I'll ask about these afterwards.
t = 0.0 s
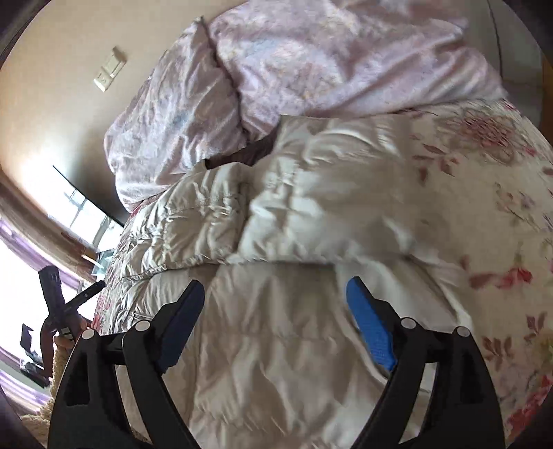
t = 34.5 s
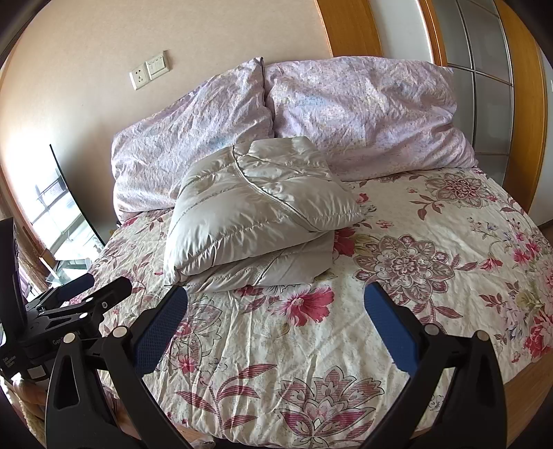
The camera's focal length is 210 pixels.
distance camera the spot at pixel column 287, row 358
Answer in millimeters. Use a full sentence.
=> In this image, the depth of the spot at pixel column 287, row 358 is roughly 205 millimeters.
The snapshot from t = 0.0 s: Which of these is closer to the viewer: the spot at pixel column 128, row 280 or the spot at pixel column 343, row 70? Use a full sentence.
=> Between the spot at pixel column 343, row 70 and the spot at pixel column 128, row 280, the nearer to the camera turns out to be the spot at pixel column 343, row 70.
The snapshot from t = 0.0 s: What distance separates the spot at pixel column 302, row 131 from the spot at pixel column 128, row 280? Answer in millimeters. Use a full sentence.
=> The distance separating the spot at pixel column 302, row 131 and the spot at pixel column 128, row 280 is roughly 423 millimeters.
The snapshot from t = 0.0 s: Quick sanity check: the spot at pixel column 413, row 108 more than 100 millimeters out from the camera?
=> yes
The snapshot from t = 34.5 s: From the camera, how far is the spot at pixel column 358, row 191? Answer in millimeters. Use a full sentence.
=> Looking through the camera, the spot at pixel column 358, row 191 is about 433 millimeters away.
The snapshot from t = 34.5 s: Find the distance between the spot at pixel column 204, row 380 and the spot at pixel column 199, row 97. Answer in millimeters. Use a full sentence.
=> The direct distance between the spot at pixel column 204, row 380 and the spot at pixel column 199, row 97 works out to 635 millimeters.
